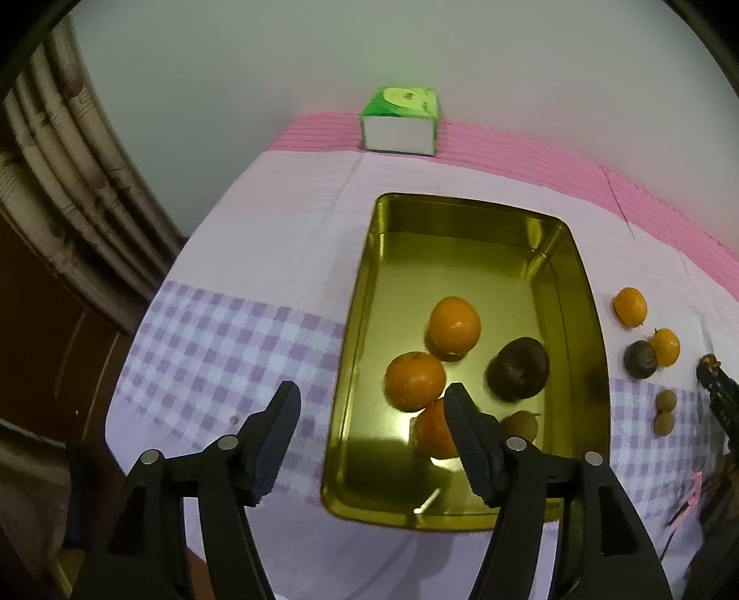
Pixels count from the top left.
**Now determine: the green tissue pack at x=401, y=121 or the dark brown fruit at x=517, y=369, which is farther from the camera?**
The green tissue pack

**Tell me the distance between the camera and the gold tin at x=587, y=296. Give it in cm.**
Around 16.9 cm

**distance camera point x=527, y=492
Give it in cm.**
Around 5.3 cm

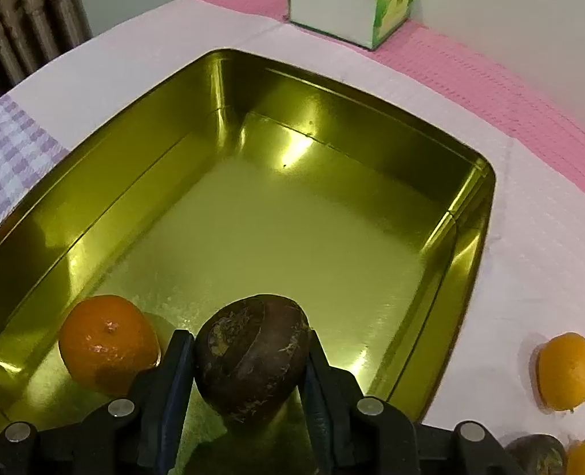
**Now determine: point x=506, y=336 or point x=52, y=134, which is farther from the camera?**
Point x=52, y=134

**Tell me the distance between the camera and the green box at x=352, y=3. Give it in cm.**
Around 26.9 cm

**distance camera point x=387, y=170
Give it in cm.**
Around 20.2 cm

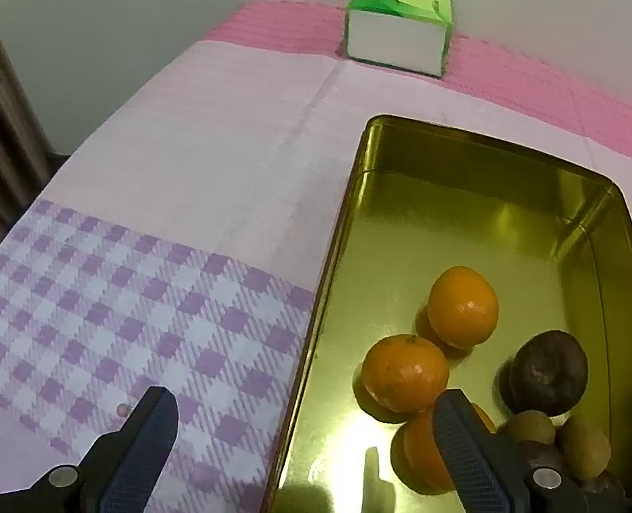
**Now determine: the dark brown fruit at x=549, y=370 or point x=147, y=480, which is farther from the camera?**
The dark brown fruit at x=549, y=370

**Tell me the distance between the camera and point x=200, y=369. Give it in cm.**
Around 19.2 cm

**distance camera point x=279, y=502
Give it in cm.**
Around 15.6 cm

